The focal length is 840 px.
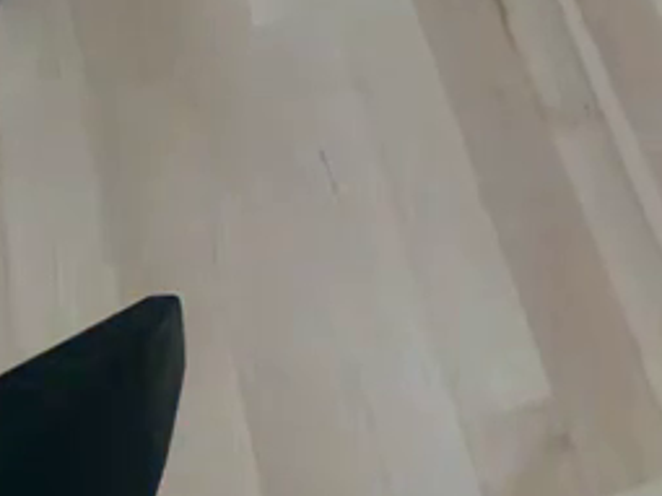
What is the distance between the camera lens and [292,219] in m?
0.428

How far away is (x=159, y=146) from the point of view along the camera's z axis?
1.448 ft

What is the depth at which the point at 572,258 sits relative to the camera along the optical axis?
0.423 metres

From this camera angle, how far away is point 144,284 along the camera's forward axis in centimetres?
41.3

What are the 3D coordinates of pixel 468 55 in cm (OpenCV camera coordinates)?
(7.8, -10.9, 46.6)

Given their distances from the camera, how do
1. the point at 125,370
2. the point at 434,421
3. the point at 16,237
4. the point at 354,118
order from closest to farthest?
the point at 125,370 → the point at 434,421 → the point at 16,237 → the point at 354,118

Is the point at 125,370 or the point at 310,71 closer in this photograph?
the point at 125,370

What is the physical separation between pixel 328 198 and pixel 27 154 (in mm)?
156

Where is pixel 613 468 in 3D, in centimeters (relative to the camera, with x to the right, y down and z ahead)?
(12.9, 10.0, 38.5)

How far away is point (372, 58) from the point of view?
0.464m

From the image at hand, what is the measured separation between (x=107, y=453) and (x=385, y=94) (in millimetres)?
388

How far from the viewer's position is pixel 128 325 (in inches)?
3.80

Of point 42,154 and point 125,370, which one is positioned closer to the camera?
point 125,370

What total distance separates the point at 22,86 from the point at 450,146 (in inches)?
9.09

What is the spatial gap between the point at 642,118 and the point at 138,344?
0.418 meters

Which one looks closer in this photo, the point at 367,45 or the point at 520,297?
the point at 520,297

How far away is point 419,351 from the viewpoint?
404 millimetres

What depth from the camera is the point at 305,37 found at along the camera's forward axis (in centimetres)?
46.8

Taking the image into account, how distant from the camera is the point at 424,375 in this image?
0.400 m

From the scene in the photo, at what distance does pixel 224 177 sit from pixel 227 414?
120mm

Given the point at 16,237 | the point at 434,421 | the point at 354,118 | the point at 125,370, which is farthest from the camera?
the point at 354,118

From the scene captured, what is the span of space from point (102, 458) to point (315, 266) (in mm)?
334

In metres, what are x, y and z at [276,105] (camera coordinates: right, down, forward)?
(-0.029, -0.077, 0.452)
